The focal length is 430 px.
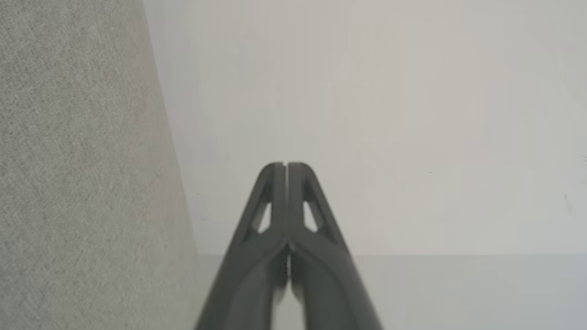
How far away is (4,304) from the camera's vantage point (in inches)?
7.43

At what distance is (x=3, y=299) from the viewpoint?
0.19 m

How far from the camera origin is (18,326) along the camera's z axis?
0.20 metres

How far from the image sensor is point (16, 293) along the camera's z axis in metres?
0.20
